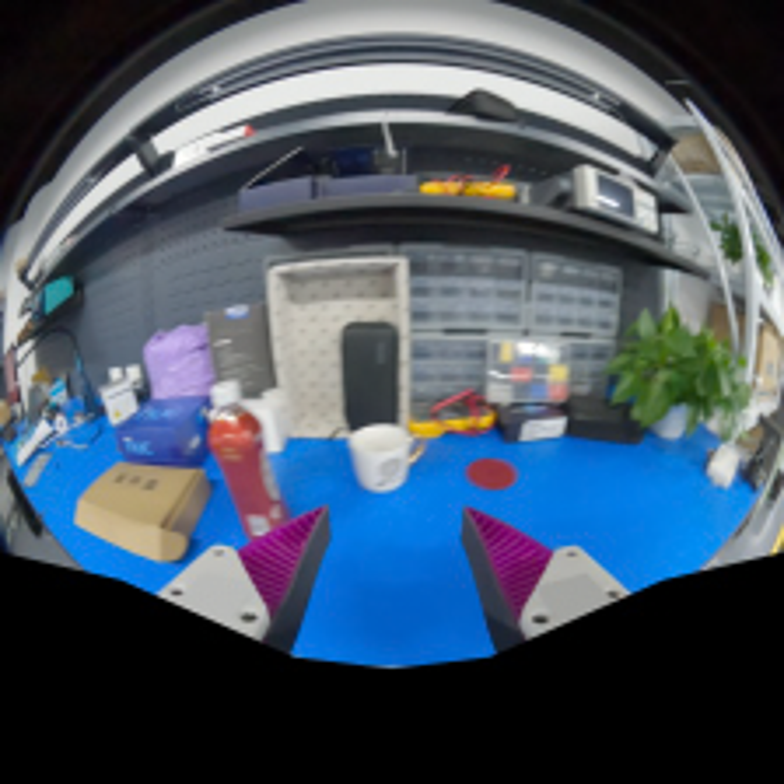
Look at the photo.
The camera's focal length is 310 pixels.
Input: need width of the white cup at (383, 456)
Output: About 83 millimetres
Input: How far does the camera sit from the blue table at (421, 561)?
Output: About 336 millimetres
Input: Measure the white cup at (383, 456) to the purple bag at (176, 362), straight line.
Output: About 531 millimetres
Input: How far is the red bottle at (239, 460) from where the picture was taken?
Output: About 296 millimetres
